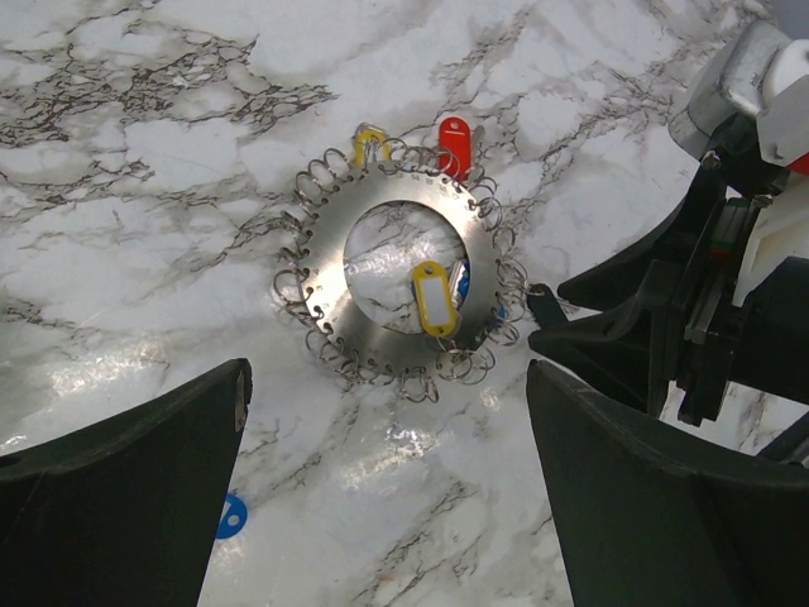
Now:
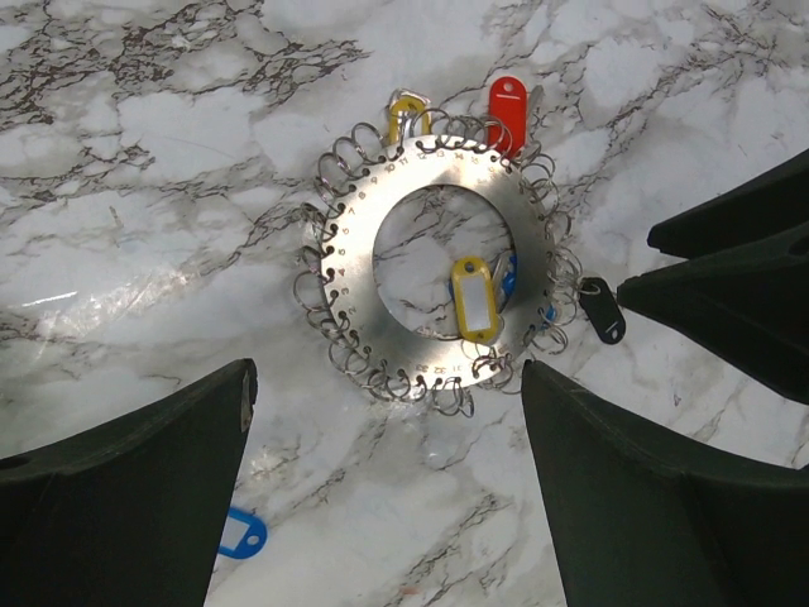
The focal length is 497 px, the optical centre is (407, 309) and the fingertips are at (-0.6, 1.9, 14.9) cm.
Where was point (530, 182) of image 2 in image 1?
[477, 200]
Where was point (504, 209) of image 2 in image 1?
[457, 223]
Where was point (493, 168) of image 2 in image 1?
[445, 189]
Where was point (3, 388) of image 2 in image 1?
[6, 366]
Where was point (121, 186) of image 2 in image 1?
[124, 194]
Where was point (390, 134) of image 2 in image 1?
[356, 159]
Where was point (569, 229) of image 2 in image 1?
[514, 242]
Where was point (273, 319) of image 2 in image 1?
[255, 311]
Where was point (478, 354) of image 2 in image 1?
[440, 347]
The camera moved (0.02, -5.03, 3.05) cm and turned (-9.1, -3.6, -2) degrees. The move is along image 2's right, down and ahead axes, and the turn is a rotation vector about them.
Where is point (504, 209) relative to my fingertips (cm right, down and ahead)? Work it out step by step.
In image 1: (457, 223)
Lens distortion: small
Corrected for the turn = (457, 223) rotated by (9.1, 3.6, 2) degrees = (496, 140)
Shift in y = 140 - 209 = -69 px
Pixels from centre = 140 - 309 = -169 px
Depth = (focal length * move down - pixels from centre * move ahead) / shift = (497 * (-5.03) - (-169) * 3.05) / (-69) = (-2499.91 - (-515.45)) / (-69) = -1984.46 / (-69) = 28.8 cm
Right of the camera = (x - centre x) * depth / focal length = (504 - 407) * 28.8 / 497 = 5.6 cm
Down from the camera = (y - centre y) * depth / focal length = (209 - 309) * 28.8 / 497 = -5.8 cm
From the fingertips = (right, down, depth) - fingertips = (5.6, -5.8, 28.8) - (-0.6, 1.9, 14.9) = (6.2, -7.7, 13.9) cm
Is that point where the fingertips would close? no
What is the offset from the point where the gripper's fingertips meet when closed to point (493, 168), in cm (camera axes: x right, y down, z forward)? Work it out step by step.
In image 1: (445, 189)
Lens distortion: small
Corrected for the turn = (445, 189) rotated by (9.1, 3.6, 2) degrees = (485, 102)
Shift in y = 102 - 168 = -66 px
Pixels from centre = 102 - 309 = -207 px
Depth = (focal length * move down - pixels from centre * move ahead) / shift = (497 * (-5.03) - (-207) * 3.05) / (-66) = (-2499.91 - (-631.35)) / (-66) = -1868.56 / (-66) = 28.3 cm
Right of the camera = (x - centre x) * depth / focal length = (493 - 407) * 28.3 / 497 = 4.9 cm
Down from the camera = (y - centre y) * depth / focal length = (168 - 309) * 28.3 / 497 = -8.0 cm
From the fingertips = (right, down, depth) - fingertips = (4.9, -8.0, 28.3) - (-0.6, 1.9, 14.9) = (5.5, -9.9, 13.4) cm
Is that point where the fingertips would close? no
